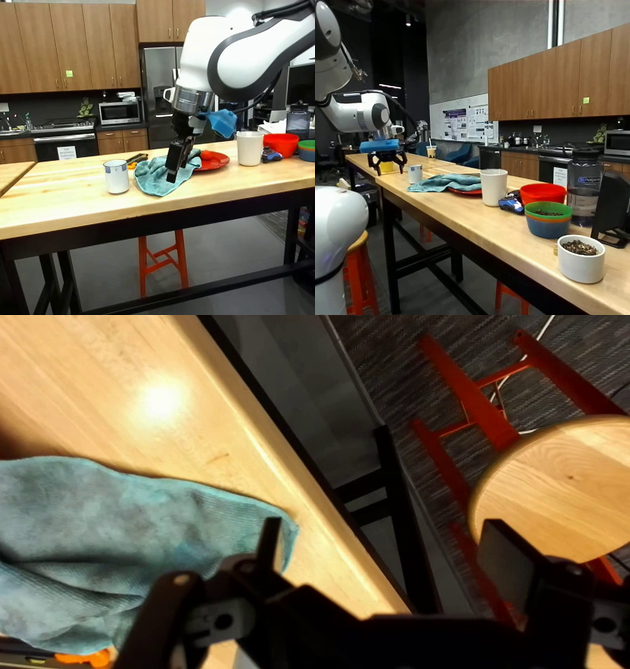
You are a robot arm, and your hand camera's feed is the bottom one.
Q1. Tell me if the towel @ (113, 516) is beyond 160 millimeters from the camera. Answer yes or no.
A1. Yes.

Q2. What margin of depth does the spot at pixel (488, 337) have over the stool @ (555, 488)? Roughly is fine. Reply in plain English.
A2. The additional distance from the camera to the spot at pixel (488, 337), beyond the stool @ (555, 488), is 469 millimeters.

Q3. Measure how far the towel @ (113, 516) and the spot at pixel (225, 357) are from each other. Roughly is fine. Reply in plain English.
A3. The real-world distance between the towel @ (113, 516) and the spot at pixel (225, 357) is approximately 146 millimeters.

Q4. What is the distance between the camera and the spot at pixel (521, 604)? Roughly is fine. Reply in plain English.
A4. Seen from the camera, the spot at pixel (521, 604) lies at a depth of 129 millimeters.

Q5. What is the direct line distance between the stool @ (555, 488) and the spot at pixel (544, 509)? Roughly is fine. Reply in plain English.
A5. The estimated distance from the spot at pixel (544, 509) to the stool @ (555, 488) is 46 millimeters.

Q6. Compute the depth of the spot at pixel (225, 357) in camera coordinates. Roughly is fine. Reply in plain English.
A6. From where the picture was taken, the spot at pixel (225, 357) is about 245 millimeters away.

